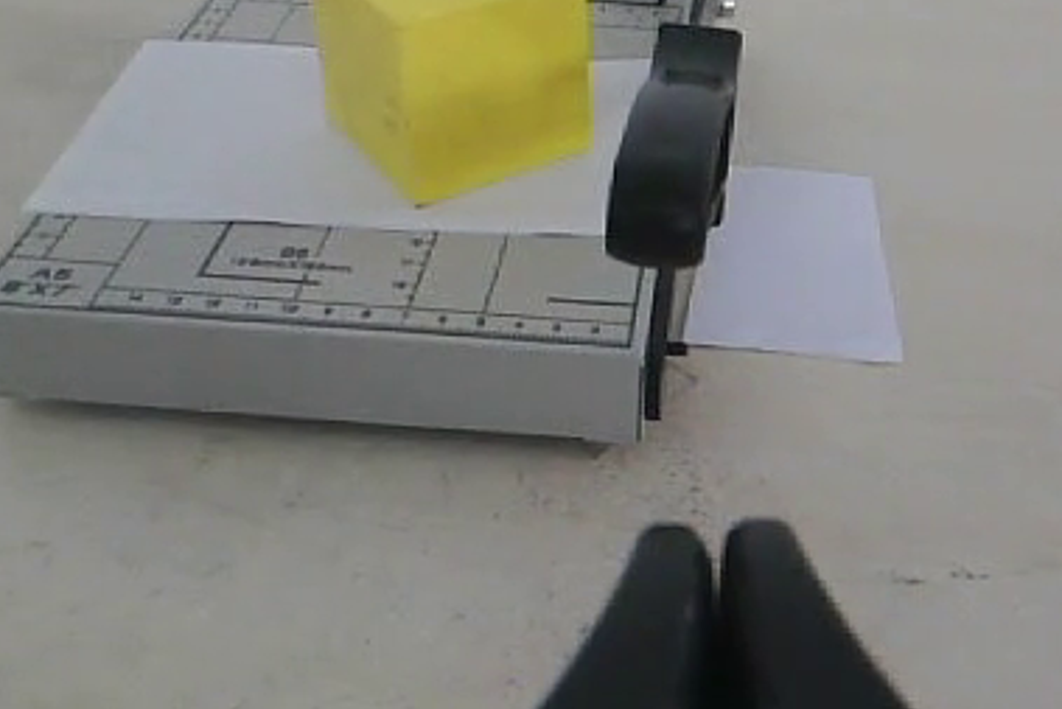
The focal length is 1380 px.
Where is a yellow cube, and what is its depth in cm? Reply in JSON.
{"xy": [452, 18], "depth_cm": 37.5}
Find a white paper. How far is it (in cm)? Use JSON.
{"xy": [794, 281], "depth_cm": 44.5}
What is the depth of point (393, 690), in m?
0.313
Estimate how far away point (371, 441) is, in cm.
37.7
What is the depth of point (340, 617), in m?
0.329
